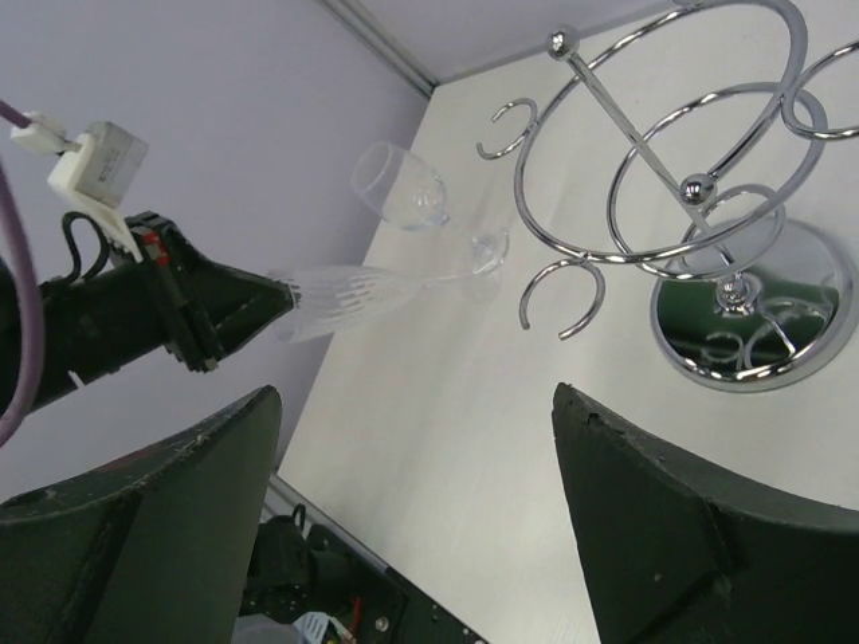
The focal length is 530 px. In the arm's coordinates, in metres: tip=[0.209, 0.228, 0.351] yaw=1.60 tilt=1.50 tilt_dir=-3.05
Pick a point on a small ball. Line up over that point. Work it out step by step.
Small ball: at (699, 188)
Going straight down, the gripper lands at: (759, 561)
Error right in the image: about 0.079 m (measured parallel to the ground, though from here the point appears left of the landing spot)
Error up in the image: about 0.091 m
Image right, in the arm's axes = (cos(yaw), sin(yaw)) = (cos(1.60), sin(1.60)) = (-0.029, 1.000)
Image up, in the arm's axes = (-sin(yaw), cos(yaw)) = (-1.000, -0.029)
Move = error right * image right + error up * image up = 0.079 * (-0.029, 1.000) + 0.091 * (-1.000, -0.029) = (-0.093, 0.076) m
Target = tip + move = (0.209, 0.228) + (-0.093, 0.076) = (0.116, 0.304) m
Distance to move = sqrt((-0.093)^2 + 0.076^2) = 0.120 m
Already lined up (within 0.02 m)? 0.120 >= 0.02, so no
